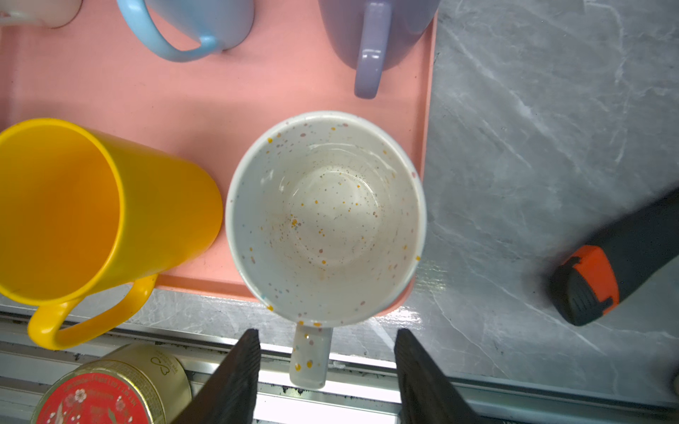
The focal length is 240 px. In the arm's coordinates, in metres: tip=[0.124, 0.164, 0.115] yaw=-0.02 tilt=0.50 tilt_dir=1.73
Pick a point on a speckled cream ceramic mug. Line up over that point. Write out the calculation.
Speckled cream ceramic mug: pixel (325, 216)
Spot straight below the gripper: (330, 329)
Gap right in the picture: about -0.012 m
Gap up in the picture: about 0.045 m
Picture right, in the arm's axes = (cos(yaw), sin(yaw)) = (cos(-0.02), sin(-0.02)) = (1.000, -0.020)
Picture up, in the arm's axes = (-sin(yaw), cos(yaw)) = (0.020, 1.000)
Move = gap right * picture right + gap up * picture up = -0.012 * (1.000, -0.020) + 0.045 * (0.020, 1.000) = (-0.011, 0.045) m
New position = tip + move = (0.124, 0.164) + (-0.011, 0.045) = (0.113, 0.209) m
Distance to move = sqrt((-0.011)^2 + 0.045^2) = 0.046 m
Lined up before the move (within 0.02 m)? 0.046 >= 0.02, so no
